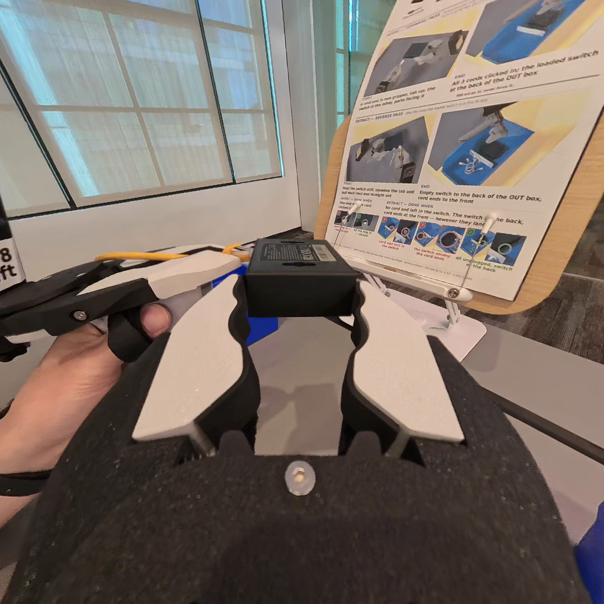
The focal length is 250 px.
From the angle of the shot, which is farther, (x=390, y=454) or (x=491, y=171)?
(x=491, y=171)

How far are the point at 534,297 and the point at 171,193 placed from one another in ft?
10.010

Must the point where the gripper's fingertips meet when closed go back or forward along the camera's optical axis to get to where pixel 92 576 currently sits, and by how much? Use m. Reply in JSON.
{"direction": "back", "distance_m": 0.105}

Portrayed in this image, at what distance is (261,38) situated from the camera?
2742mm

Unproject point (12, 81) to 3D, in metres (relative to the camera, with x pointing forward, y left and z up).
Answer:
(1.780, 2.034, 1.552)

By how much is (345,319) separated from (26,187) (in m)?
2.832

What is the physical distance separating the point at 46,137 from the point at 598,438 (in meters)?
3.192

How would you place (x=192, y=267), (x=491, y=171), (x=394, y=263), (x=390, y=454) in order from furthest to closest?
(x=394, y=263)
(x=491, y=171)
(x=192, y=267)
(x=390, y=454)

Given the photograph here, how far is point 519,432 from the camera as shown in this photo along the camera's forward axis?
11.48 inches

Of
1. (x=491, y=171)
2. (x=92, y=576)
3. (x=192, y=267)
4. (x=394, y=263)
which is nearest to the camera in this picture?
(x=92, y=576)

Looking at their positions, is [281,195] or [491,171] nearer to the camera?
[491,171]

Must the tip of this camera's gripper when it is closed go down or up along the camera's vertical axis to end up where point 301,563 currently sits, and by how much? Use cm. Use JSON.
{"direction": "down", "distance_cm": 5.0}

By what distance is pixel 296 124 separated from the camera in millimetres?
3180

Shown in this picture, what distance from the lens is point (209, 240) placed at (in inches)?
117.44

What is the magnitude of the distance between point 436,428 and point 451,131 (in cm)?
36.6

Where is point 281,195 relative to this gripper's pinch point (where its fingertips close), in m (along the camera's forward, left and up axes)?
(3.328, 0.277, 1.444)

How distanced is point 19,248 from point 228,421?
3.000 m

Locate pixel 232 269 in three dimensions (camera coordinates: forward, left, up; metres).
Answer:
(0.169, 0.046, 0.022)

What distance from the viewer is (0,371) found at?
45.1 cm

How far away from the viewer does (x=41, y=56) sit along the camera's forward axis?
5.995ft

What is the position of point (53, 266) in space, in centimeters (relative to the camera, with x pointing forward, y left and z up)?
(218.9, 214.3, 30.8)

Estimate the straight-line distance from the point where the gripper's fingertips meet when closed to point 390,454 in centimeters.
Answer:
9.5

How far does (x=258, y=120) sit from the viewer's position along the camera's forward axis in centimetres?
299.7

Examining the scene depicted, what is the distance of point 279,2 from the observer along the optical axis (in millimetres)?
2675

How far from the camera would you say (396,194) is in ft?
1.164

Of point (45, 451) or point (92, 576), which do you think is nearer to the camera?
point (92, 576)

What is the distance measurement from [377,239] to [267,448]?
0.317 metres
